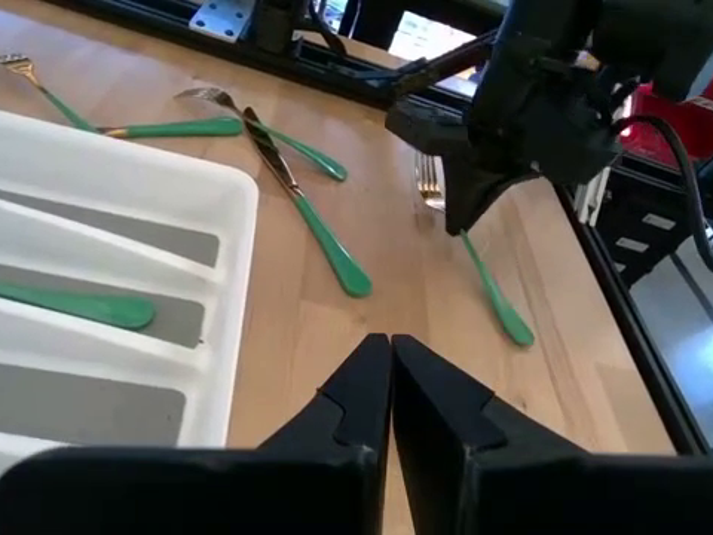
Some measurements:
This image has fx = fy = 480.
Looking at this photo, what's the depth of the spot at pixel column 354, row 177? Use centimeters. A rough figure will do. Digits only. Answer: 44
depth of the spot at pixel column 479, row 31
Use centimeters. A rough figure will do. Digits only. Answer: 83
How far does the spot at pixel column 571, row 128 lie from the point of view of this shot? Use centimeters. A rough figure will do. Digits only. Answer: 31
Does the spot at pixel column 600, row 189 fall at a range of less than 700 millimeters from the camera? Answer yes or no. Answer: yes
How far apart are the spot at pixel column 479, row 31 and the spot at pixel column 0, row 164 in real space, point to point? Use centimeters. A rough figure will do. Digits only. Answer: 77
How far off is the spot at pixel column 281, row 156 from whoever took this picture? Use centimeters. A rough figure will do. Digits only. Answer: 42
